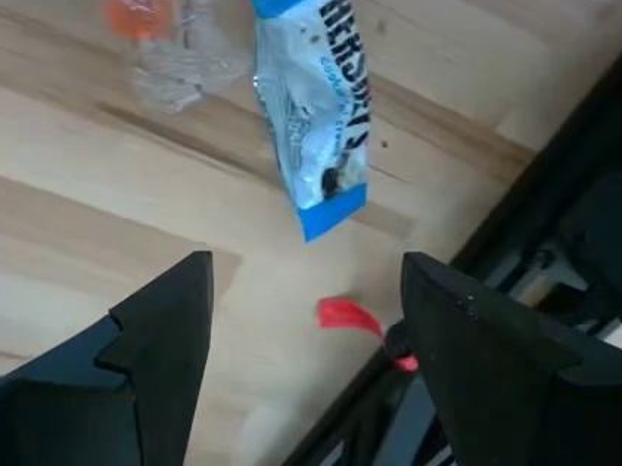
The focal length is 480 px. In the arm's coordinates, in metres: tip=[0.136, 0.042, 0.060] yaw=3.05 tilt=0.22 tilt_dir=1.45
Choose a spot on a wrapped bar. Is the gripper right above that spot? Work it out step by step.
Wrapped bar: at (313, 83)
Where the gripper would land: (309, 164)
Offset right in the image: about 0.001 m
Offset up in the image: about 0.026 m
Image right, in the arm's axes = (cos(yaw), sin(yaw)) = (cos(3.05), sin(3.05)) = (-0.996, 0.091)
Image up, in the arm's axes = (-sin(yaw), cos(yaw)) = (-0.091, -0.996)
Move = offset right * image right + offset up * image up = 0.001 * (-0.996, 0.091) + 0.026 * (-0.091, -0.996) = (-0.003, -0.026) m
Target = tip + move = (0.136, 0.042) + (-0.003, -0.026) = (0.133, 0.016) m
Length of the move = sqrt((-0.003)^2 + (-0.026)^2) = 0.026 m
Lined up (within 0.02 m)? 0.026 >= 0.02, so no
